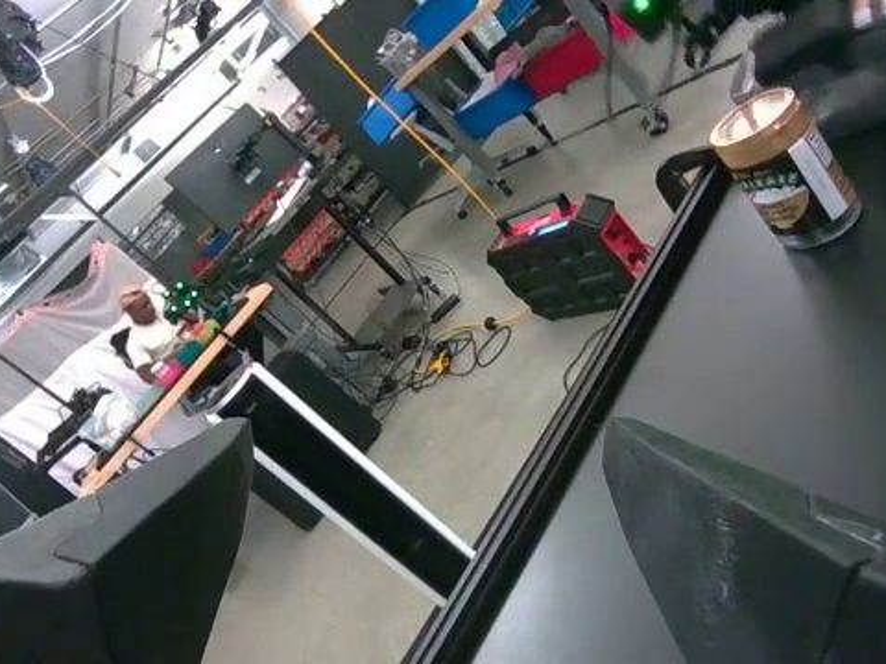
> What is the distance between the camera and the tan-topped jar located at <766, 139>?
16.2 inches.
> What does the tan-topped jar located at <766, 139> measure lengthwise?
4.8 inches.
